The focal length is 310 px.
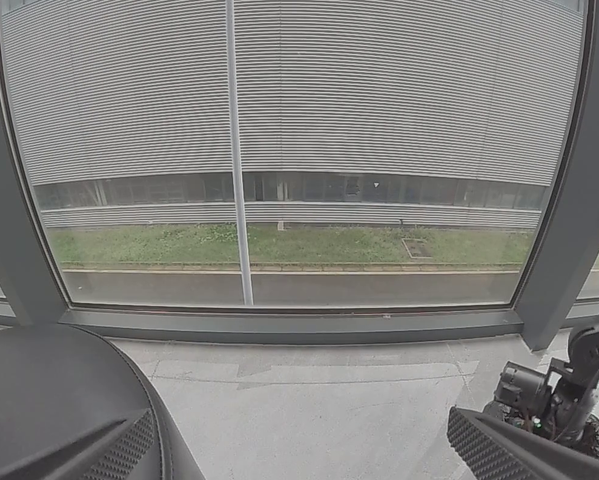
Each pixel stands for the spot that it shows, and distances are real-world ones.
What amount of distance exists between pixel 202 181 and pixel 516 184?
0.731 m

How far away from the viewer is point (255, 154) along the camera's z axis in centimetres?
62.9

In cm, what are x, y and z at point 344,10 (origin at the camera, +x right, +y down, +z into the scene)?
(8.3, -42.2, 50.3)

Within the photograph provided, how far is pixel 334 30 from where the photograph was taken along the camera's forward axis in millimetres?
520

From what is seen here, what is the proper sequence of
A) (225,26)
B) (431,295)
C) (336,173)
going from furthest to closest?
(431,295)
(336,173)
(225,26)

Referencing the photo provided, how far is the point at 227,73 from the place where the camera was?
55.1cm

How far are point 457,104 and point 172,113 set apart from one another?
1.896ft

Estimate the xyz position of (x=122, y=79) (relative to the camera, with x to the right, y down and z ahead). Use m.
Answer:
(-0.350, -0.324, 0.538)

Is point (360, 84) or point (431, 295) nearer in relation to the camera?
point (360, 84)

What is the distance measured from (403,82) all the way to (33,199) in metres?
0.892

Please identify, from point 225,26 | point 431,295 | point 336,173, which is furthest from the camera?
point 431,295

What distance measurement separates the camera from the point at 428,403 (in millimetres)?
626

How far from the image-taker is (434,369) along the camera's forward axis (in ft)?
2.337

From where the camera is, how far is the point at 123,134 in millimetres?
592

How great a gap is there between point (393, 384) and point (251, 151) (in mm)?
611

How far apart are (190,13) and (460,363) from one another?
991 millimetres

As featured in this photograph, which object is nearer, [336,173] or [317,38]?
[317,38]

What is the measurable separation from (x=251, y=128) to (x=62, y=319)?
767 mm

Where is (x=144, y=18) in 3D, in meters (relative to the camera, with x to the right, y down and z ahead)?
(-0.291, -0.423, 0.488)

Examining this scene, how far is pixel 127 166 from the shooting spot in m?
0.626

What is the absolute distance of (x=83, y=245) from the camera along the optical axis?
713 mm

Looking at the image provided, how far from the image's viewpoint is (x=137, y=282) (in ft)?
2.532

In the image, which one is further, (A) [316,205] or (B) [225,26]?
(A) [316,205]
